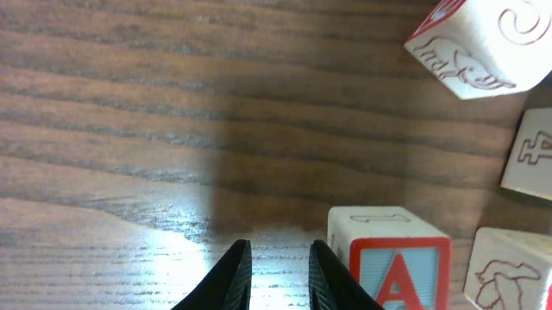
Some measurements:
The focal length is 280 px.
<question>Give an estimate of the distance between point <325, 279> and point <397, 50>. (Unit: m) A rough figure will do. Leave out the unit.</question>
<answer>0.08</answer>
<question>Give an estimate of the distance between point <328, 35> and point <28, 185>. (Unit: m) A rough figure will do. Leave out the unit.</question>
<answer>0.12</answer>
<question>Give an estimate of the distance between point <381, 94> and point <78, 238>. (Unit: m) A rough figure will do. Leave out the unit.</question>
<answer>0.13</answer>
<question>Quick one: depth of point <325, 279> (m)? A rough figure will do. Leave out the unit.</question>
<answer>0.07</answer>
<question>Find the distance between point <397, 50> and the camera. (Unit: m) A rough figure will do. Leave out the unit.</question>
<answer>0.10</answer>
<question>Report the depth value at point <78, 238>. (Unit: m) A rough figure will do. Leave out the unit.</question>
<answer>0.11</answer>
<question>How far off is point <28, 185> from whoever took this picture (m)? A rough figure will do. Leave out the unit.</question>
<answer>0.10</answer>
